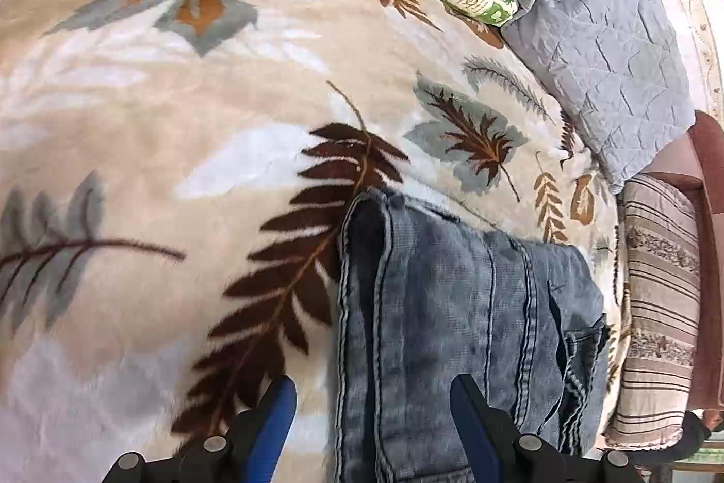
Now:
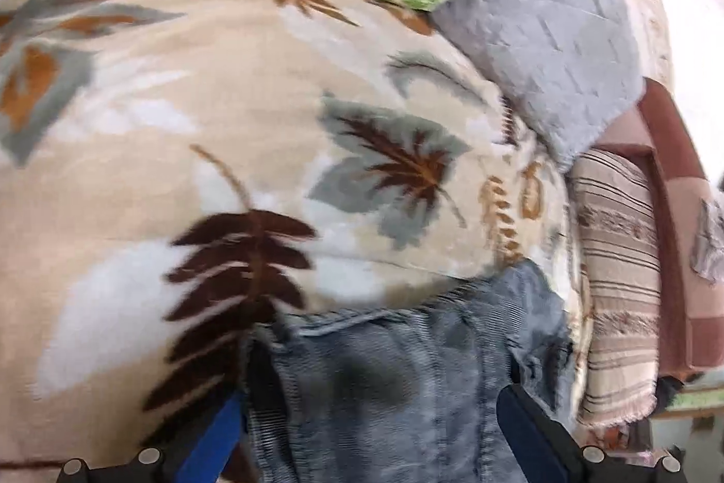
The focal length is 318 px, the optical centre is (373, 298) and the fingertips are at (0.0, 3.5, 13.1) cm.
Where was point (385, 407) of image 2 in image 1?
[449, 272]
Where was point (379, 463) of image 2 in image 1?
[439, 328]
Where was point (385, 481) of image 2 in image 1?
[441, 349]
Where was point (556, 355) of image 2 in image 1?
[592, 339]
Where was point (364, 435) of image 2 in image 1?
[431, 294]
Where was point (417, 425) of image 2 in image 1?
[472, 303]
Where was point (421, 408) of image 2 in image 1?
[477, 288]
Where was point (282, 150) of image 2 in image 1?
[386, 102]
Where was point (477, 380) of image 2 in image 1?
[523, 293]
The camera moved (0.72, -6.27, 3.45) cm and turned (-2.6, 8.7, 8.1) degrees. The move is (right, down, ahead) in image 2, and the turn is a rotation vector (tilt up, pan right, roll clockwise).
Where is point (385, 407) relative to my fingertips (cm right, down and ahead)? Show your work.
Same point in image 1: (449, 272)
Lens distortion: small
Without the rotation = (449, 272) rotated by (2.6, -8.7, -8.1) degrees = (394, 251)
Shift in y = 251 - 407 = -156 px
Pixels from centre = 251 - 298 = -47 px
Depth = (focal length × move down - pixels from centre × move ahead) / shift = (318 × (-6.27) - (-47) × 3.45) / (-156) = (-1993.86 - (-162.15)) / (-156) = -1831.71 / (-156) = 11.7 cm
Right of the camera ≈ 0.5 cm
Down from the camera ≈ 4.2 cm
Offset = (right, down, depth) - fingertips = (0.5, 4.2, 11.7) - (0.0, 3.5, 13.1) = (0.5, 0.7, -1.4) cm
Between the fingers? yes
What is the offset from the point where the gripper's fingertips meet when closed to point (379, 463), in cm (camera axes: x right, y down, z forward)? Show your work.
Same point in image 1: (439, 328)
Lens distortion: too large to triangulate
Depth by eye ≈ 11.7 cm
Right of the camera ≈ 0.3 cm
Down from the camera ≈ 6.7 cm
Offset = (right, down, depth) - fingertips = (0.3, 6.7, 11.7) - (0.0, 3.5, 13.1) = (0.3, 3.2, -1.4) cm
Between the fingers? no
